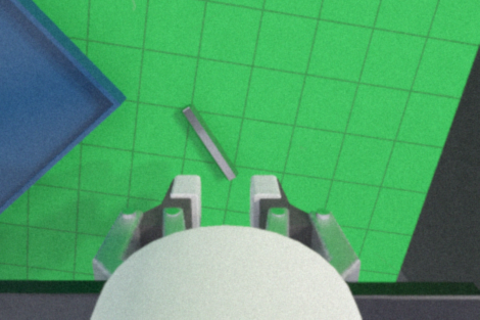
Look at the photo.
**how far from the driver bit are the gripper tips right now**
Something like 0.053 m.

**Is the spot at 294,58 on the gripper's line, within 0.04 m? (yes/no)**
no

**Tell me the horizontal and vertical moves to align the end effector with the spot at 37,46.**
It needs 0.096 m left and 0.054 m up.

